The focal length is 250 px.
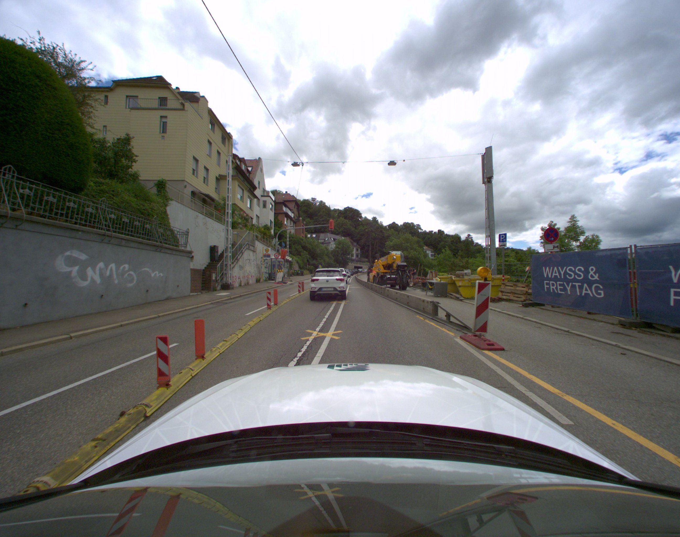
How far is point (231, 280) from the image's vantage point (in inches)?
700

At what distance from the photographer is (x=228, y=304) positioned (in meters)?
11.5

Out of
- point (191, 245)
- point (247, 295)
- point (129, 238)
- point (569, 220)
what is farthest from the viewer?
point (191, 245)

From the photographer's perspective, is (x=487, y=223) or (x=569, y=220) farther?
(x=487, y=223)

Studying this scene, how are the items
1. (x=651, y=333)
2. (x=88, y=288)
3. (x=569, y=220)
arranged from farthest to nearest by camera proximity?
(x=569, y=220), (x=88, y=288), (x=651, y=333)

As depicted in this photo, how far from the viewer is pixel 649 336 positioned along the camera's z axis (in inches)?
218

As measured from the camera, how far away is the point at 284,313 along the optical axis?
883 cm

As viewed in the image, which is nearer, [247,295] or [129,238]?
[129,238]

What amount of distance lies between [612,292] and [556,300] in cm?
187

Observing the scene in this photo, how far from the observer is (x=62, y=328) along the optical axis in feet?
21.3

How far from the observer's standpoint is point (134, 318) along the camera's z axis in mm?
7998

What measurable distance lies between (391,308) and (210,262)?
49.1ft

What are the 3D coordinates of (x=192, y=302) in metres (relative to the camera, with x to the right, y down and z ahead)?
(-6.87, 1.59, 11.47)

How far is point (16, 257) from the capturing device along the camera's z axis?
21.4ft

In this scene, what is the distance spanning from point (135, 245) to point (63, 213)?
214cm

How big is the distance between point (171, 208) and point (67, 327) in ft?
32.8

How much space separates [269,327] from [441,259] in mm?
41179

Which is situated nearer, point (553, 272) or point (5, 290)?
point (5, 290)

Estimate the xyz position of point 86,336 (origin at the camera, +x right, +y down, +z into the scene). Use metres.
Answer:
(-6.27, 1.68, 6.19)

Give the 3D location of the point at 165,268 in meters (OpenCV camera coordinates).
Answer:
(-8.38, 0.07, 11.92)

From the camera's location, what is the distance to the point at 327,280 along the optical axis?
1118 cm

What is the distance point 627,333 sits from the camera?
18.8 feet

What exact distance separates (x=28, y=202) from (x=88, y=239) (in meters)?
1.58
